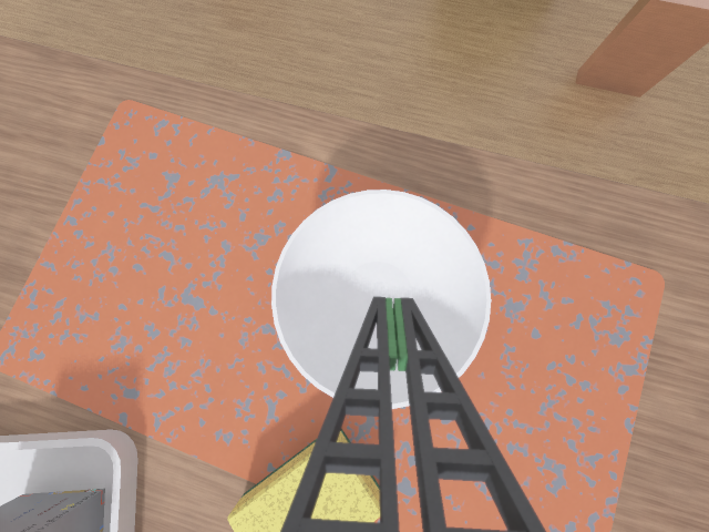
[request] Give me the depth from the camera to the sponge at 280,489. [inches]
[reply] 8.5 inches
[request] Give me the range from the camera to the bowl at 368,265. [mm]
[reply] 266 millimetres
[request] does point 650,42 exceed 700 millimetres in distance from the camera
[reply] yes
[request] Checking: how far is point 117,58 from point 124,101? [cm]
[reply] 157.1 centimetres
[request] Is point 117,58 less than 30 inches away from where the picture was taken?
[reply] no
